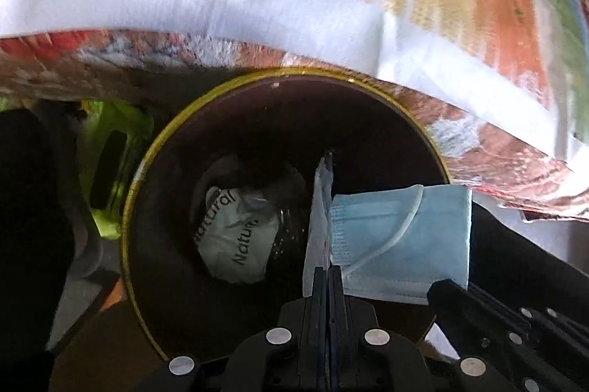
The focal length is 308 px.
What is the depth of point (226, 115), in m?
0.196
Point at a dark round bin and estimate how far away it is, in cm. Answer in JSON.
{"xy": [141, 222], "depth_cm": 16.1}
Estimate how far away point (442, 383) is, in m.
0.068
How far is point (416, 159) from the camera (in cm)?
23.6
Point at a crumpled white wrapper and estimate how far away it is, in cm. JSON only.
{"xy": [236, 237], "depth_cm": 36.3}
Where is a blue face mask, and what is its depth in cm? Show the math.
Location: (401, 242)
Edges: (400, 189), (402, 303)
Size in the image = sqrt((402 - 400)^2 + (303 - 189)^2) = 114 px
Real size: about 6.1 cm
Depth = focal length * real size / size in the image = 308 * 6.1 / 114 = 16.5 cm
